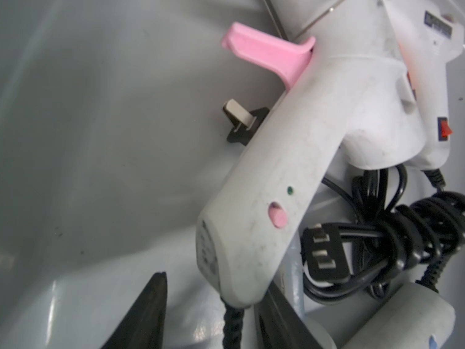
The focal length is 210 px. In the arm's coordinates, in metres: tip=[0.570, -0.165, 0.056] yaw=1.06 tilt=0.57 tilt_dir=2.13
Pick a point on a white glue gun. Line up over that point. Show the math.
White glue gun: at (297, 159)
Where the gripper would land: (209, 280)
Gap right in the image ≈ 0.030 m
Gap up in the image ≈ 0.051 m
Image right, in the arm's axes = (cos(yaw), sin(yaw)) = (cos(1.06), sin(1.06)) = (0.489, 0.872)
Image up, in the arm's axes = (-sin(yaw), cos(yaw)) = (-0.872, 0.489)
Move = gap right * image right + gap up * image up = 0.030 * (0.489, 0.872) + 0.051 * (-0.872, 0.489) = (-0.030, 0.051) m
New position = tip + move = (0.570, -0.165) + (-0.030, 0.051) = (0.540, -0.114) m
Length of the move = sqrt((-0.030)^2 + 0.051^2) = 0.059 m
Lined up to begin with (within 0.02 m)? 0.059 >= 0.02, so no
